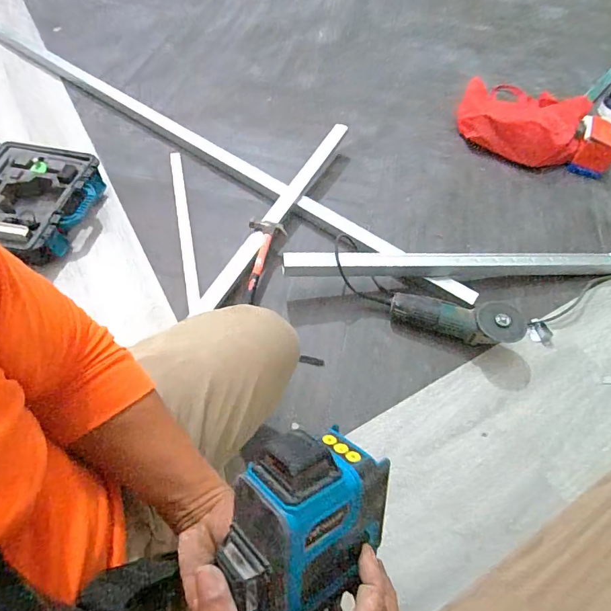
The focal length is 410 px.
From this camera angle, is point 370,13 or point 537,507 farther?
point 370,13

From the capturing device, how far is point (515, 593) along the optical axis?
672 millimetres

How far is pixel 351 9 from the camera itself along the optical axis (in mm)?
1716

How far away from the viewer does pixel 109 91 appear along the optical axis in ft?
4.187

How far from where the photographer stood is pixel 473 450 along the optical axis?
30.83 inches

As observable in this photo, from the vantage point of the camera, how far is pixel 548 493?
2.437ft

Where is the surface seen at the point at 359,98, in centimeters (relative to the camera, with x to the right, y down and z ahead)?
(18.4, -71.0, 142.5)

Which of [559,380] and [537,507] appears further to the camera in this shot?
[559,380]

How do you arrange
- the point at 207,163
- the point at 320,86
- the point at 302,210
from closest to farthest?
the point at 302,210 → the point at 207,163 → the point at 320,86

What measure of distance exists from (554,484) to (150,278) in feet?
3.014

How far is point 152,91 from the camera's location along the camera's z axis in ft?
5.385

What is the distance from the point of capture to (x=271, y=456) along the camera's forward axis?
26.8cm

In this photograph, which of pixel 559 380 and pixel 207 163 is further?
pixel 207 163

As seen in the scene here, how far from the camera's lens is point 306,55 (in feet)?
5.101

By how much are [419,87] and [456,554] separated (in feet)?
4.594

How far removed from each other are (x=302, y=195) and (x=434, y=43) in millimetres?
1017

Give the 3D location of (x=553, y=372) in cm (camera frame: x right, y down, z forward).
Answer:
(51.7, 14.0, 86.7)

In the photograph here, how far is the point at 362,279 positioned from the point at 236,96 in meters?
0.971

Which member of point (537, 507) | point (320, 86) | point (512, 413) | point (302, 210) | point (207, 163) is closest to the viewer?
point (537, 507)

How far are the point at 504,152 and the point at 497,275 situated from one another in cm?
46.5

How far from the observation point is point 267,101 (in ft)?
4.886

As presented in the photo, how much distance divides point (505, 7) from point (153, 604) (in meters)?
2.185

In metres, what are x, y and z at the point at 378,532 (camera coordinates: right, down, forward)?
(0.055, 0.172, 0.314)
